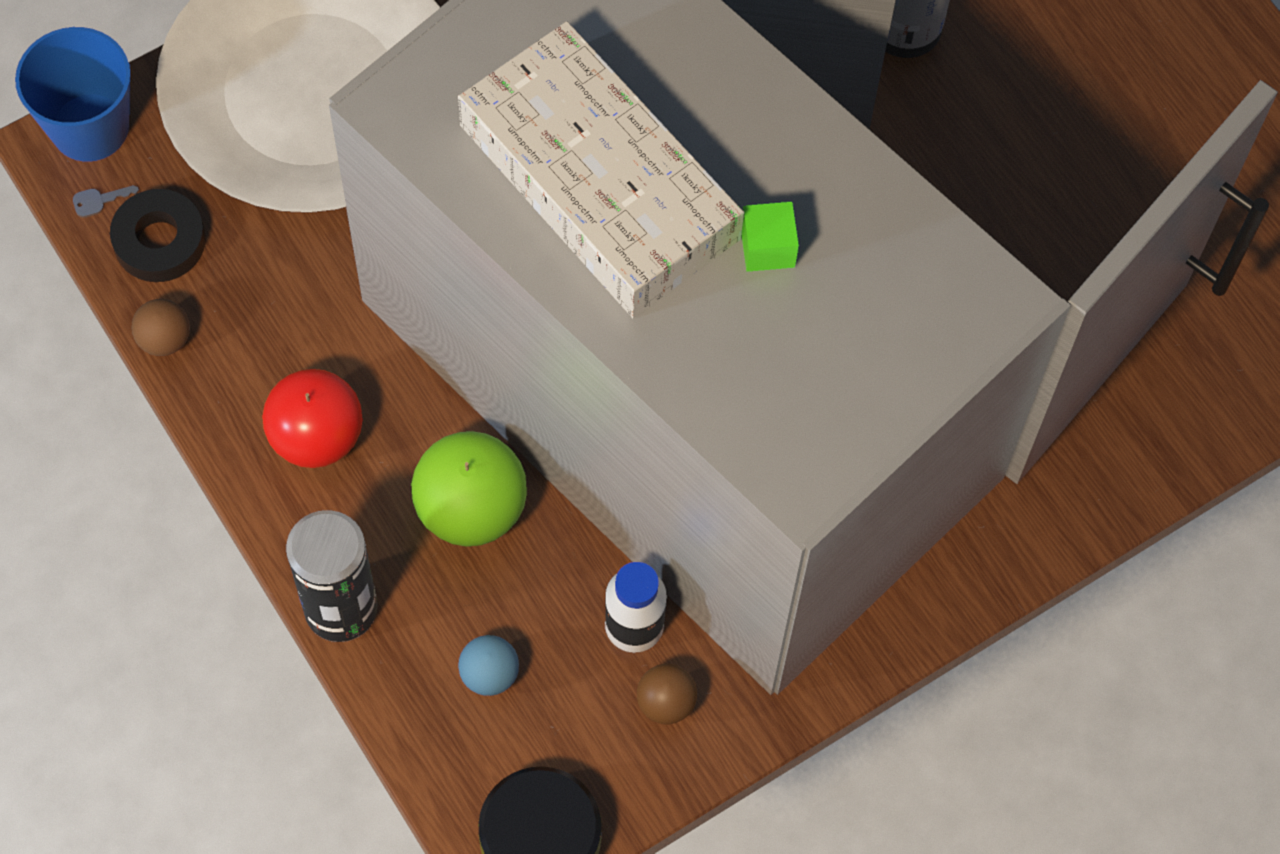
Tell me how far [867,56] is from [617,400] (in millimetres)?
407

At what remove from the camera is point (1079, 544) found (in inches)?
78.54

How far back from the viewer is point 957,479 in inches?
73.79

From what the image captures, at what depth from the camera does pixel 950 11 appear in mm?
2169

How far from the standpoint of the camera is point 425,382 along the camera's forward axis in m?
2.035

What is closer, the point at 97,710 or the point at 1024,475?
the point at 1024,475

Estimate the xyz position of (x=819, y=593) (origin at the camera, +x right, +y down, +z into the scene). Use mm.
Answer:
(118, 110, 1791)

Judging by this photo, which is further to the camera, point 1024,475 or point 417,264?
point 1024,475

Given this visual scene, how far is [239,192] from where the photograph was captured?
2069 mm

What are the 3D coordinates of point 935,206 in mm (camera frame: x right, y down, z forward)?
(192, -143, 1764)

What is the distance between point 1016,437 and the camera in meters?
1.931

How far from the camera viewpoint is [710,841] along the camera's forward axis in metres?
2.672

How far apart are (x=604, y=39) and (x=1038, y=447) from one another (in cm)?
44.7

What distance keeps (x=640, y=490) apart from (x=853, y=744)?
3.069 feet

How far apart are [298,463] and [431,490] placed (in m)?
0.111

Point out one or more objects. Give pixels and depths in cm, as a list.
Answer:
- block [769,236]: 171.8 cm

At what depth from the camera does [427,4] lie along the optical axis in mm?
2137

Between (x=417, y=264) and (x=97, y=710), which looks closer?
(x=417, y=264)
